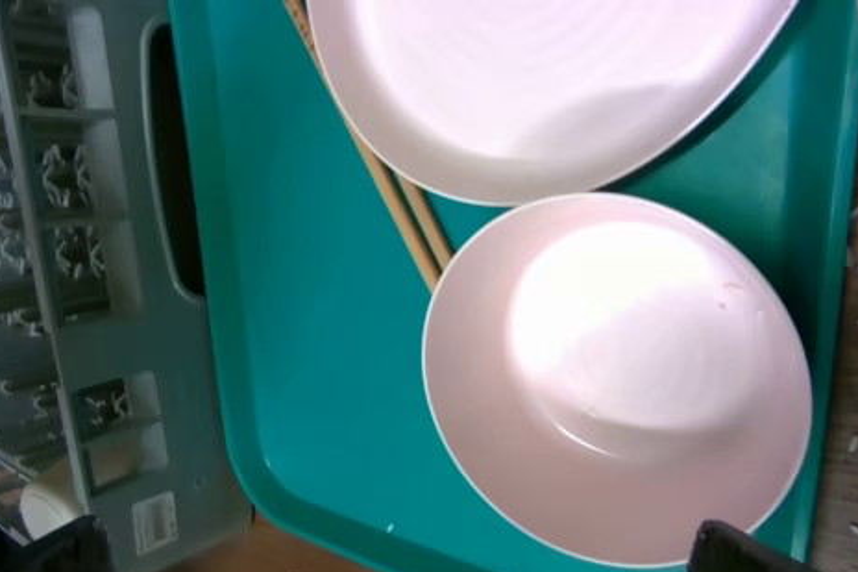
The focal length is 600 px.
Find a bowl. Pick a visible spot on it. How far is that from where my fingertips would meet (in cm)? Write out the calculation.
Where the fingertips would meet: pixel (397, 551), depth ≈ 9.5 cm
Bowl: pixel (618, 373), depth ≈ 22.2 cm
Ahead = object depth - fingertip depth = 22.2 - 9.5 = 12.7 cm
Right of the fingertips ≈ 8.2 cm
Down from the fingertips ≈ -1.9 cm
Distance = sqrt(ahead^2 + right^2 + down^2) = sqrt(12.7^2 + 8.2^2 + (-1.9)^2) = 15.2 cm
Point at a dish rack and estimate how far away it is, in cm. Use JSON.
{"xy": [10, 100], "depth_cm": 27.4}
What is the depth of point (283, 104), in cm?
30.1
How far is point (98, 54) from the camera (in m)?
0.299
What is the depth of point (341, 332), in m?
0.311
